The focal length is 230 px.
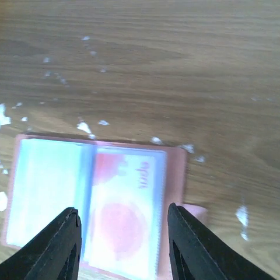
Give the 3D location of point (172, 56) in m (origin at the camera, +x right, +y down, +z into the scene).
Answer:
(0.027, -0.069, 0.190)

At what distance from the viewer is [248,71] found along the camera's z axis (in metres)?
0.175

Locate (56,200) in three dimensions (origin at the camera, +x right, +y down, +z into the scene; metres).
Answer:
(-0.069, 0.051, 0.185)

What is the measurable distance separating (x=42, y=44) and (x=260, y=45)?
0.648ft

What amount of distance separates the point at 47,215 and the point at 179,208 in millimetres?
140

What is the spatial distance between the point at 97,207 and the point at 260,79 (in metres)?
0.156

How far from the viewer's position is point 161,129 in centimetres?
18.4

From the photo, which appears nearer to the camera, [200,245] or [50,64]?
[200,245]

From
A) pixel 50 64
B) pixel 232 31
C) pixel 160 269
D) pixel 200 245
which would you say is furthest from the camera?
pixel 50 64

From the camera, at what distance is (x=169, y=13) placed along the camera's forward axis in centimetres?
19.6

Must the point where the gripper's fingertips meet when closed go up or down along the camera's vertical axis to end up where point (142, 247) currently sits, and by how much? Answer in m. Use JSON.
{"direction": "down", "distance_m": 0.043}

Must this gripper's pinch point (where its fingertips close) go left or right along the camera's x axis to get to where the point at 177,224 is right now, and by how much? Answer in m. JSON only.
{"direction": "right", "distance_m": 0.020}

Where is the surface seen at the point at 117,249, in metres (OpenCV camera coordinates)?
(-0.017, 0.082, 0.169)

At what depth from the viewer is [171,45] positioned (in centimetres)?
19.2

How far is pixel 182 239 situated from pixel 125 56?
16.4 cm

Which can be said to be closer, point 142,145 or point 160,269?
point 160,269

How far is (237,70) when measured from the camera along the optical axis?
176 millimetres

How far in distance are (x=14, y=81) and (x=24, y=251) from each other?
21.9 cm

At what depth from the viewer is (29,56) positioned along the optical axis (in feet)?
0.748

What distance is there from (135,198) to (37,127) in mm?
119

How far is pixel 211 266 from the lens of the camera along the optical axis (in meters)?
0.057

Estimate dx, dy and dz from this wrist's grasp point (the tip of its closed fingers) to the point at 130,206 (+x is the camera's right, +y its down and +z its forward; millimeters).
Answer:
(-1, 16, 75)

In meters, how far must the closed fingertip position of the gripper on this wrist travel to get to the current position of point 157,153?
0.081

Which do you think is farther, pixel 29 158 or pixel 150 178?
pixel 29 158

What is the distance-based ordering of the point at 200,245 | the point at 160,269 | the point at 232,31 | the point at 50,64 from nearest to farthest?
the point at 200,245, the point at 160,269, the point at 232,31, the point at 50,64

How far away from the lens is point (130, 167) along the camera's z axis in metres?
0.175

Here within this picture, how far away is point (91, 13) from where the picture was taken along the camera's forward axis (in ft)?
0.709
